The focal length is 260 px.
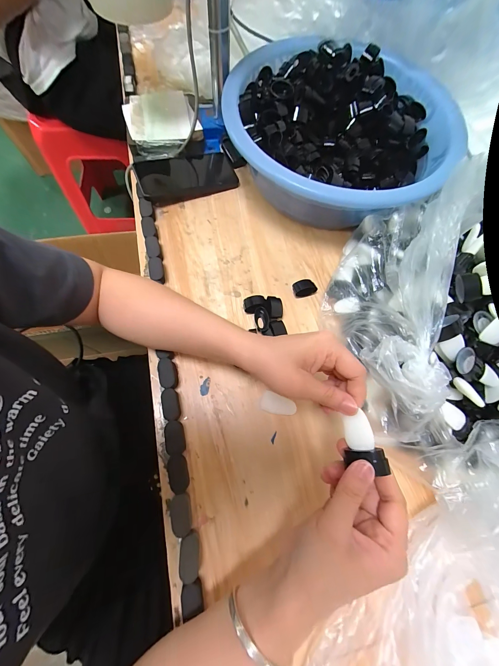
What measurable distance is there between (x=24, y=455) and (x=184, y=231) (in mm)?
338

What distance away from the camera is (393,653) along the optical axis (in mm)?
237

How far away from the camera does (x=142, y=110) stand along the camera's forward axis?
44.2 centimetres

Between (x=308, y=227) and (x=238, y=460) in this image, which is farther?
(x=308, y=227)

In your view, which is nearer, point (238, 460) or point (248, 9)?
point (238, 460)

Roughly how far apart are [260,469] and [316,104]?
1.905ft

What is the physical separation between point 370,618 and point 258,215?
20.52 inches

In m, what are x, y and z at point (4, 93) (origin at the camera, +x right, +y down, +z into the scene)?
(-0.875, -0.854, 0.913)

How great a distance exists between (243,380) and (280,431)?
0.251 ft

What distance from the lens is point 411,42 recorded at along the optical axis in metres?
0.429

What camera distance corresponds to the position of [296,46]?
1.499 feet

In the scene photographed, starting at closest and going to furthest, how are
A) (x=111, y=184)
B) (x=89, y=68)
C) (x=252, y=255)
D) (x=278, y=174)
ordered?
(x=278, y=174)
(x=252, y=255)
(x=89, y=68)
(x=111, y=184)

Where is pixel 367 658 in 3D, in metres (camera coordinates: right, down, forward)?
(0.111, 0.306, 0.241)

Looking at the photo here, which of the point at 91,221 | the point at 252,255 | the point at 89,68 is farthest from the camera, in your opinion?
the point at 91,221

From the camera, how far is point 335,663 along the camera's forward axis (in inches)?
9.61

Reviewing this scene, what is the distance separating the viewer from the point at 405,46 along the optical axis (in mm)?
439

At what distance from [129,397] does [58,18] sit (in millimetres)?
838

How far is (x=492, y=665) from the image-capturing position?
243 millimetres

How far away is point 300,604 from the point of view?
0.172 meters

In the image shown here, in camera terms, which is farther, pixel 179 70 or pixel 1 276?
pixel 179 70

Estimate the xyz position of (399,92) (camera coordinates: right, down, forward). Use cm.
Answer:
(26.6, -42.5, 45.3)

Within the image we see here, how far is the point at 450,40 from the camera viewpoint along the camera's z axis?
40.7 centimetres

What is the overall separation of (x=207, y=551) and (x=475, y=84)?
753 millimetres
